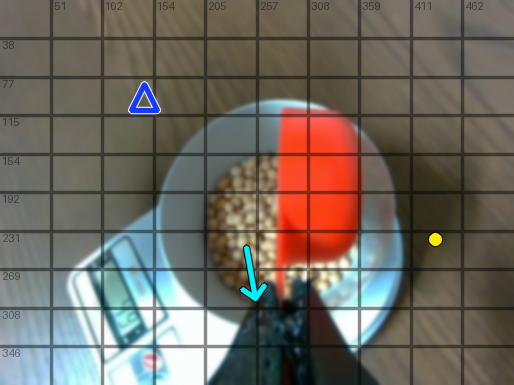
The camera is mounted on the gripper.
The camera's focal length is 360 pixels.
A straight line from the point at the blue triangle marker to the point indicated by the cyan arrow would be 0.28 metres long.
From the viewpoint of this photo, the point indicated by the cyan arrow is 0.09 metres away.
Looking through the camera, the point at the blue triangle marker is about 0.33 metres away.
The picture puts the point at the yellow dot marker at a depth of 0.23 metres.
